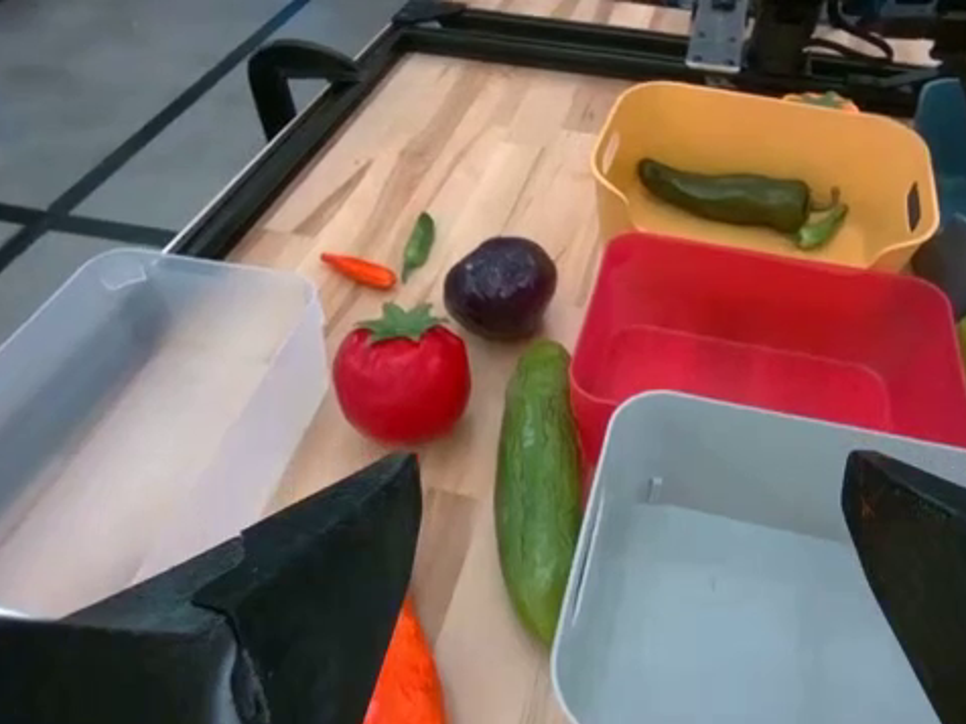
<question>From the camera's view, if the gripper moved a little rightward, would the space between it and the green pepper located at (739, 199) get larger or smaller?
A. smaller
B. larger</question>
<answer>A.</answer>
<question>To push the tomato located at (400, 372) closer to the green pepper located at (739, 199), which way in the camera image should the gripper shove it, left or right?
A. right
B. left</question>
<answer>A.</answer>
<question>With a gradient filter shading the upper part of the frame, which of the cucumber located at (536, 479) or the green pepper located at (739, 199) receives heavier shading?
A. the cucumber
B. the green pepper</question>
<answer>B.</answer>
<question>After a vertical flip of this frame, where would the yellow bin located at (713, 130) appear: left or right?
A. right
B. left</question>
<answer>A.</answer>
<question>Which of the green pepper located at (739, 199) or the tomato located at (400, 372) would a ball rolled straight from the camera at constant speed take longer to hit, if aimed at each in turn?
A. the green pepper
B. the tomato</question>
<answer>A.</answer>
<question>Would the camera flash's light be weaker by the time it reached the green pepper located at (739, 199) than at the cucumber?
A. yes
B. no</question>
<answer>A.</answer>
